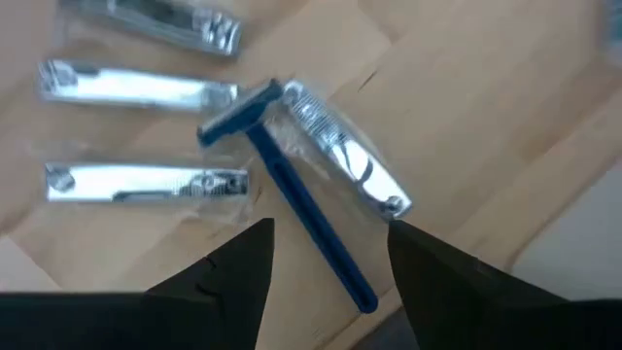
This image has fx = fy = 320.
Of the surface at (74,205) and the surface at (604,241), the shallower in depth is the surface at (74,205).
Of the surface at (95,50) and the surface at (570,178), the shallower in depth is the surface at (95,50).
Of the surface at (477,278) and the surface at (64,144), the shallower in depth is the surface at (477,278).
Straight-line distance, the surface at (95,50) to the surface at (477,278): 6.2 inches.
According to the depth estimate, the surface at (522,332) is 1.9 inches from the camera.
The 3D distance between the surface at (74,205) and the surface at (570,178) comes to 9.1 inches.
